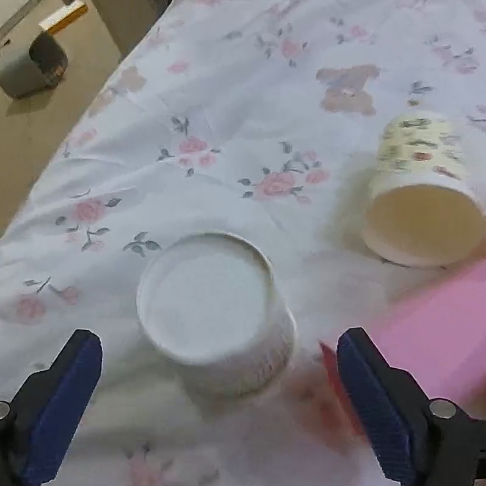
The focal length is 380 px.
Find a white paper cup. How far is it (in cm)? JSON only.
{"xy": [216, 319], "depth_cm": 13.1}
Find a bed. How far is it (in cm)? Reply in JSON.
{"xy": [295, 32], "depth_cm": 31.4}
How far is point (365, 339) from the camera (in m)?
0.101
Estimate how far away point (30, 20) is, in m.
1.842
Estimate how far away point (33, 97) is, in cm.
128.8
